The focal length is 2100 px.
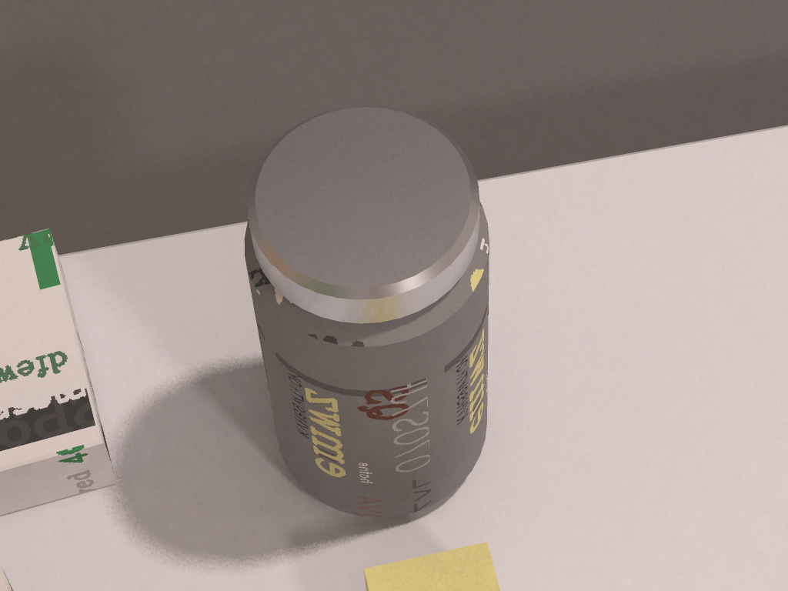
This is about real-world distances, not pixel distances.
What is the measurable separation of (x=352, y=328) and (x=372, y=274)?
0.060 ft

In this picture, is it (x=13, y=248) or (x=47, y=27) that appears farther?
(x=47, y=27)

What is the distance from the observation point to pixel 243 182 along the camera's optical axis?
805 millimetres

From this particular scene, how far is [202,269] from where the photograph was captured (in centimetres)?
63.5

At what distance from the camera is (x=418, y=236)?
49.3cm

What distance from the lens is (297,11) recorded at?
2.374 ft

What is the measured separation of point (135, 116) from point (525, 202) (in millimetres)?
178

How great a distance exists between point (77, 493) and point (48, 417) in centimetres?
2.8

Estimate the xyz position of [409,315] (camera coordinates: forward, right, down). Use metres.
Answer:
(0.501, 0.004, 0.005)

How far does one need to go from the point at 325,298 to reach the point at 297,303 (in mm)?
12

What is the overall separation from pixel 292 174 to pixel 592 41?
292 mm

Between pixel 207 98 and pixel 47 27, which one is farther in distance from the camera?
pixel 207 98

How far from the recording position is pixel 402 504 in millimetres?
579

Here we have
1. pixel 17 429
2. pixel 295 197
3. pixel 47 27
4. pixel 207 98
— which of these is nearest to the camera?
pixel 295 197

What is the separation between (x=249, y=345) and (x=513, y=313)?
0.258ft

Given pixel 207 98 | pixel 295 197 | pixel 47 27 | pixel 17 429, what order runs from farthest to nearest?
pixel 207 98 → pixel 47 27 → pixel 17 429 → pixel 295 197

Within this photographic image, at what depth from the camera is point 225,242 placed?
2.099 feet

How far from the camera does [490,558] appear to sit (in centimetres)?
54.8

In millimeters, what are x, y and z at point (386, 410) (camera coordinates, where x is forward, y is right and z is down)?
(530, -2, 29)

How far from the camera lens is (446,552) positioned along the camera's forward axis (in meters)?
0.55

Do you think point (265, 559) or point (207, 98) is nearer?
point (265, 559)

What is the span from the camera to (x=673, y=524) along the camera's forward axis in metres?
0.59

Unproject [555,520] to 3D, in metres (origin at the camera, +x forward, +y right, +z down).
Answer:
(0.589, 0.045, 0.063)
